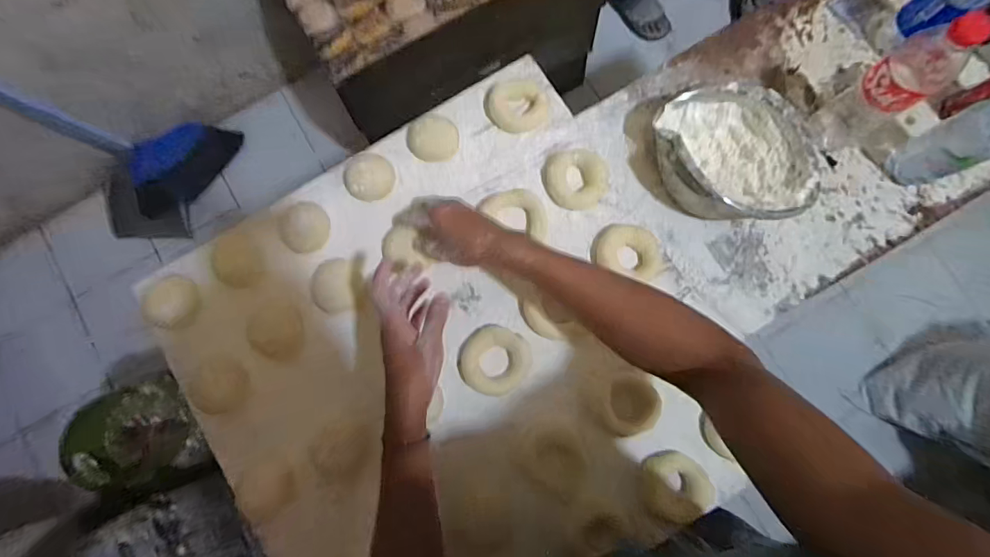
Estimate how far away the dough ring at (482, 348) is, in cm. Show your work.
Edge pixels: (457, 361), (531, 361)
True size ~ 8.7 cm
Apparent size = 531 - 457 = 74 px
Focal length ~ 460 px
Depth = focal length * true size / apparent size = 460 * 8.7 / 74 = 54.1 cm
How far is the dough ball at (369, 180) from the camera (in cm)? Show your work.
Edge pixels: (342, 177), (396, 177)
True size ~ 6.6 cm
Apparent size = 396 - 342 = 54 px
Depth = focal length * true size / apparent size = 460 * 6.6 / 54 = 56.2 cm
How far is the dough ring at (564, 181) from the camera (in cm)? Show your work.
Edge pixels: (542, 179), (608, 179)
True size ~ 8.2 cm
Apparent size = 608 - 542 = 66 px
Depth = focal length * true size / apparent size = 460 * 8.2 / 66 = 57.2 cm
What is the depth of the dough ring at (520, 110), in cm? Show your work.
Edge pixels: (484, 106), (549, 106)
True size ~ 8.3 cm
Apparent size = 549 - 484 = 65 px
Depth = focal length * true size / apparent size = 460 * 8.3 / 65 = 58.7 cm
